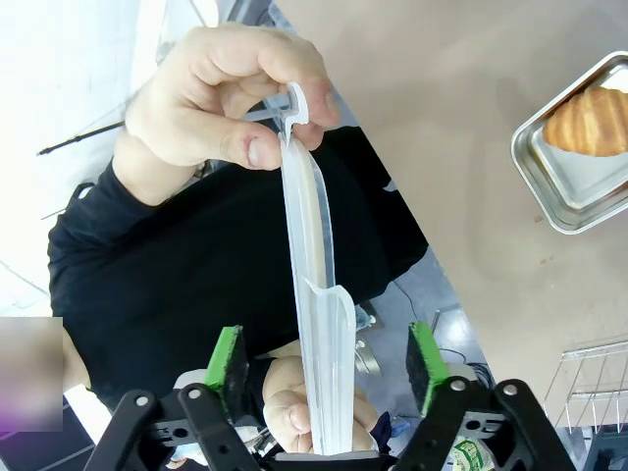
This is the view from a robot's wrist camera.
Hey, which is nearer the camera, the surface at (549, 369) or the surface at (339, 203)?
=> the surface at (549, 369)
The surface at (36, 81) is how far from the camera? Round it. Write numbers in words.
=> one hundred forty-one centimetres
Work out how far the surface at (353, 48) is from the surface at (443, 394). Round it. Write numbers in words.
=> fifty-two centimetres
